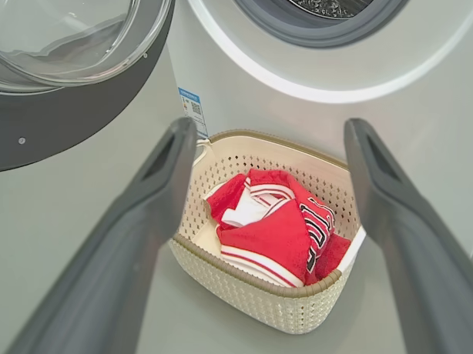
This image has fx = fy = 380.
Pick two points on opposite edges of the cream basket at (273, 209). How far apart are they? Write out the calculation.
True span ≈ 25.0 cm
Edge pixels: (234, 306), (299, 147)
Apparent span = √((299 − 234)² + (306 − 147)²) = 172 px
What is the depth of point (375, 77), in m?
0.489
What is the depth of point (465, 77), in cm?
40.1
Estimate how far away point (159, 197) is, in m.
0.084
